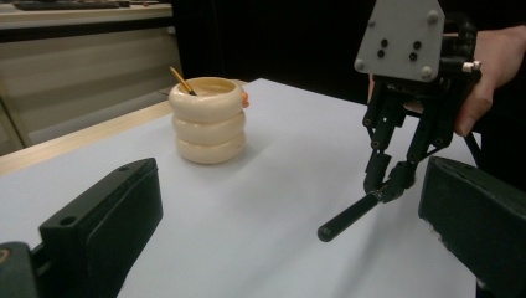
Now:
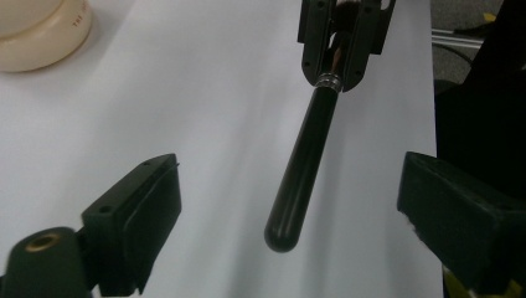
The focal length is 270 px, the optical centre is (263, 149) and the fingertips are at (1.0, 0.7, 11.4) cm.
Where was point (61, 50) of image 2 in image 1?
[223, 157]
